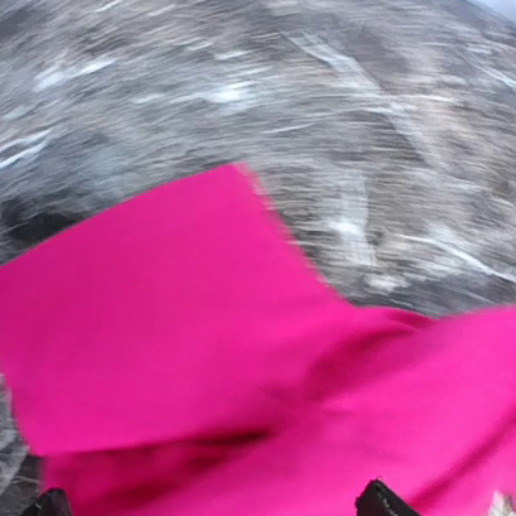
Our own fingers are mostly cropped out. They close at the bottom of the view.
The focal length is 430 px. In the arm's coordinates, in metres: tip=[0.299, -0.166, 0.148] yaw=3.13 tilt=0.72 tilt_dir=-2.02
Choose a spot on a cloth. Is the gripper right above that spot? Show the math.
Cloth: at (212, 405)
Where the gripper would land: (133, 442)
Gap right in the image ~ 0.040 m
Gap up in the image ~ 0.018 m
Image right, in the arm's axes = (cos(yaw), sin(yaw)) = (cos(3.13), sin(3.13)) = (-1.000, 0.012)
Image up, in the arm's axes = (-sin(yaw), cos(yaw)) = (-0.012, -1.000)
Move = gap right * image right + gap up * image up = 0.040 * (-1.000, 0.012) + 0.018 * (-0.012, -1.000) = (-0.040, -0.018) m
Target = tip + move = (0.299, -0.166) + (-0.040, -0.018) = (0.259, -0.184) m
Length of the move = sqrt((-0.040)**2 + (-0.018)**2) = 0.044 m
Lined up (within 0.02 m)? 0.044 >= 0.02, so no
